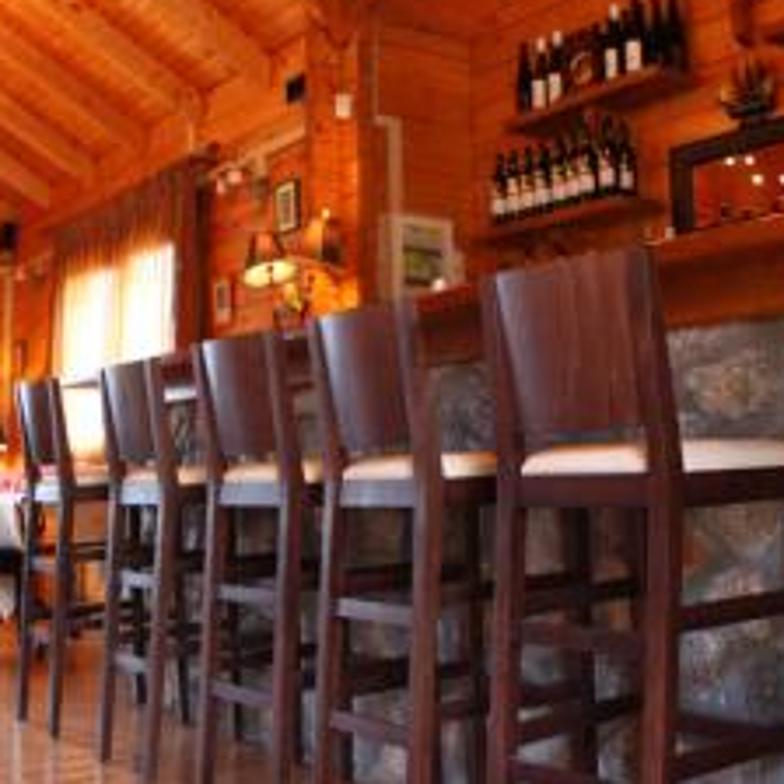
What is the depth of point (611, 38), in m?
4.77
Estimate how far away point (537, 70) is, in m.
5.07
